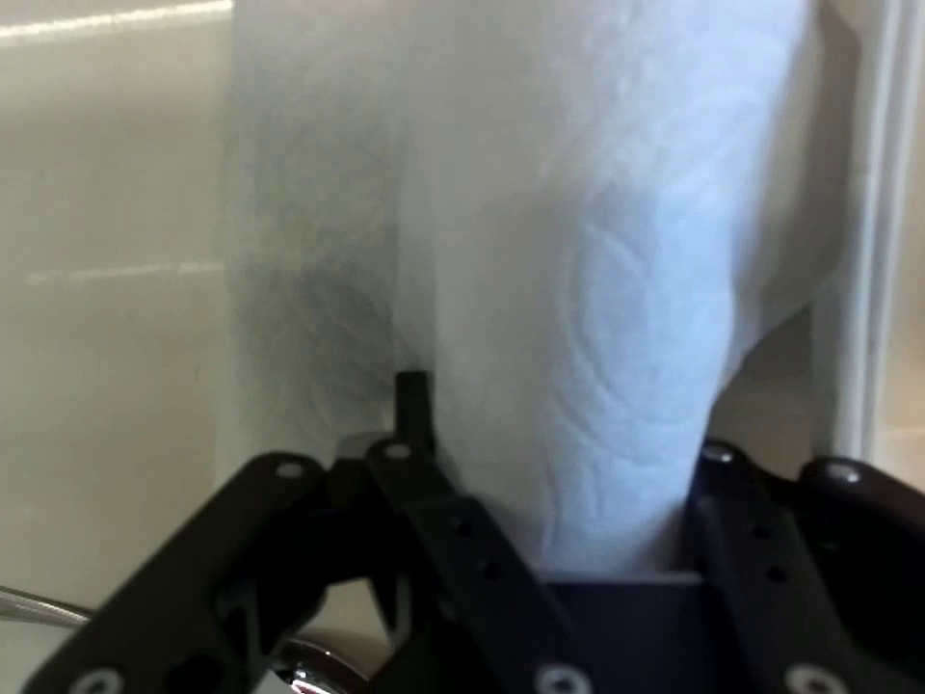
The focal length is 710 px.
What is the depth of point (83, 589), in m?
0.257
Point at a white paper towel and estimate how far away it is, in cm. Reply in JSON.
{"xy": [516, 189], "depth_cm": 12.2}
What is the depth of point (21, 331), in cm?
19.4
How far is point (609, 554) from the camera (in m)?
0.120
